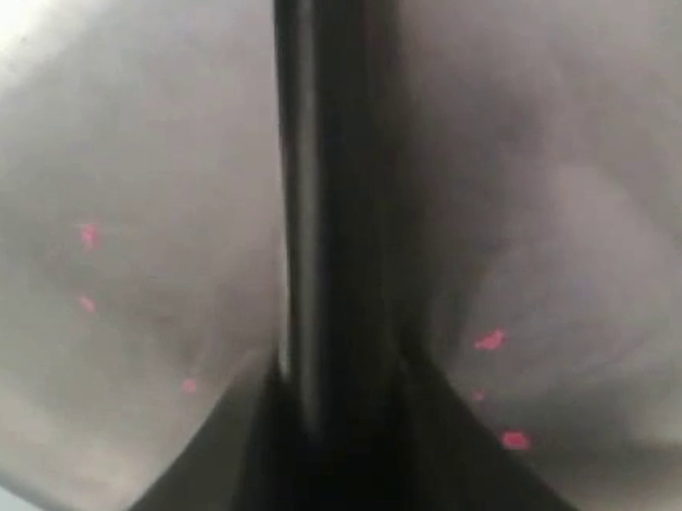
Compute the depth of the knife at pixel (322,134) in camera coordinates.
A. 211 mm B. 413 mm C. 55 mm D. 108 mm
D. 108 mm
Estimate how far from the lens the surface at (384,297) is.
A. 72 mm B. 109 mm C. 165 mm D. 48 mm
B. 109 mm
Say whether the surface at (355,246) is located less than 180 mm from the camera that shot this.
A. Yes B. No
A. Yes
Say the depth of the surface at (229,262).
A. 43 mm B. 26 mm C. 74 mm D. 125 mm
D. 125 mm
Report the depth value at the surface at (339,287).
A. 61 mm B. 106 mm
B. 106 mm
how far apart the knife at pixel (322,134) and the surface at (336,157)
4 mm
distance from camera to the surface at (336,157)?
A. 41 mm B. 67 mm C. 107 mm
C. 107 mm
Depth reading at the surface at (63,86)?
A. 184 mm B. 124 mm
B. 124 mm
